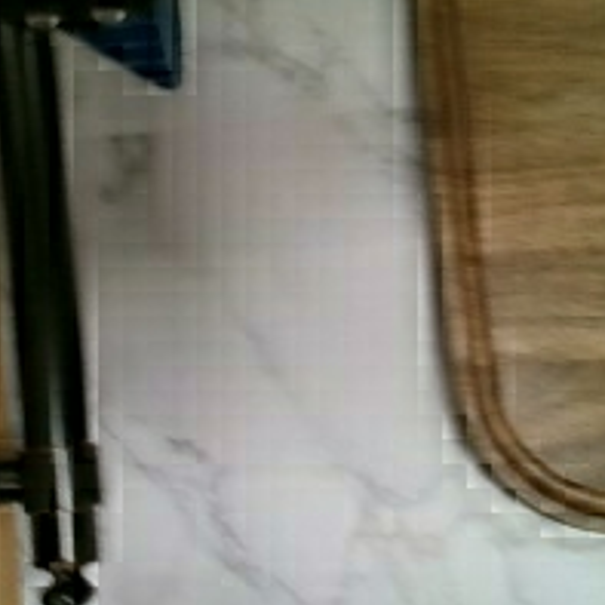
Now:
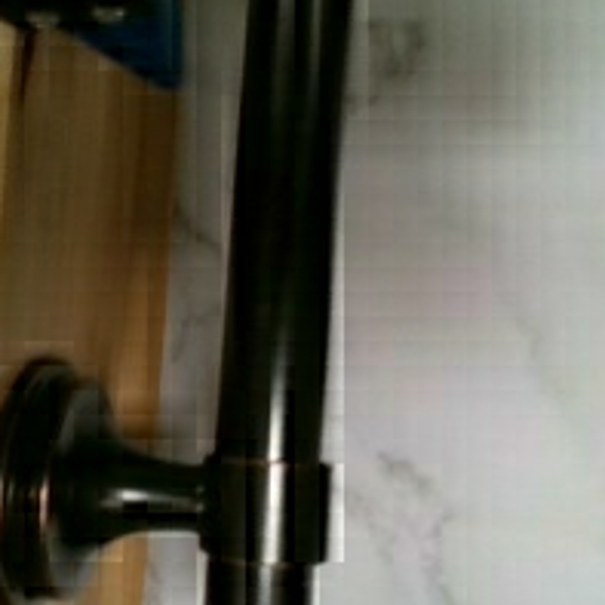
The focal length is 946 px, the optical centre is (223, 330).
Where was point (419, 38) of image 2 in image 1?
[149, 146]
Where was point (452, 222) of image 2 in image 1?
[191, 271]
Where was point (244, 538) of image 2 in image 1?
[47, 498]
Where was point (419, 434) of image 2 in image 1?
[191, 421]
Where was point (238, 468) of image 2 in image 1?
[37, 455]
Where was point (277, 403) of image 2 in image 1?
[54, 408]
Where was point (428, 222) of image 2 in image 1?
[175, 274]
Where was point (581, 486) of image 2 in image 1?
[302, 437]
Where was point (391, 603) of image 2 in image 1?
[189, 541]
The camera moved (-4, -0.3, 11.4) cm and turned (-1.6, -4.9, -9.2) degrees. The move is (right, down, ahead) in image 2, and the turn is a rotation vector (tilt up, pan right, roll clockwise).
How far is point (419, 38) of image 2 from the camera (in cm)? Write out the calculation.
In image 1: (149, 146)
Lens distortion: small
With the camera's turn undone = (149, 146) rotated by (1.6, 4.9, 9.2) degrees = (262, 116)
Disparity in x = 262 − 419 = -157 px
Pixels from centre = 262 − 223 = 39 px
Depth = (focal length × move right − pixels from centre × move ahead) ÷ disparity = (946 × (-4) − 39 × 11.4) ÷ (-157) = (-3784 − 444.6) ÷ (-157) = -4228.6 ÷ (-157) = 26.9 cm
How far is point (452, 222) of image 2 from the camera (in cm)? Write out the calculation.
In image 1: (191, 271)
Lens distortion: small
With the camera's turn undone = (191, 271) rotated by (1.6, 4.9, 9.2) degrees = (284, 247)
Disparity in x = 284 − 452 = -168 px
Pixels from centre = 284 − 223 = 61 px
Depth = (focal length × move right − pixels from centre × move ahead) ÷ disparity = (946 × (-4) − 61 × 11.4) ÷ (-168) = (-3784 − 695.4) ÷ (-168) = -4479.4 ÷ (-168) = 26.7 cm
